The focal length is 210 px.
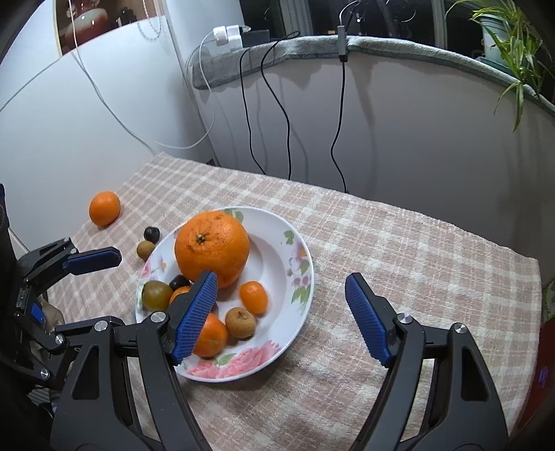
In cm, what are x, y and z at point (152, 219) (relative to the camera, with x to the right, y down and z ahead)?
(-20.7, 0.0, 30.4)

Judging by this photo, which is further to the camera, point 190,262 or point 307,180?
point 307,180

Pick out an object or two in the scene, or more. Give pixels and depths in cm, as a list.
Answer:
- brown fruit [240, 323]: 15.0 cm
- white flowered plate [274, 267]: 19.4 cm
- checked cloth [399, 250]: 19.4 cm

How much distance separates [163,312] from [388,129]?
40.2 centimetres

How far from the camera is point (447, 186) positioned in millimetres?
315

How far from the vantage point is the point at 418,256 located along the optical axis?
0.184 meters

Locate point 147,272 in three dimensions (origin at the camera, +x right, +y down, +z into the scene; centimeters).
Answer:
(-14.2, 5.6, 19.3)

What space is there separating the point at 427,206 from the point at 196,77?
25.06 inches

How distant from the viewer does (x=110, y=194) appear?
31.6 cm

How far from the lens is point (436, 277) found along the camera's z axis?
0.163 meters

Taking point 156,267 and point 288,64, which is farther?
point 288,64

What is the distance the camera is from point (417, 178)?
1.149ft

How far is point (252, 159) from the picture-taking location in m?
0.586

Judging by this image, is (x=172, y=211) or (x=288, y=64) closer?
(x=172, y=211)

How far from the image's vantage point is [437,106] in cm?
23.5

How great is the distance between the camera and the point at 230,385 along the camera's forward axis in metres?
0.133

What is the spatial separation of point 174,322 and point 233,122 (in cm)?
54.6

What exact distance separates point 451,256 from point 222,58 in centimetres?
55.6
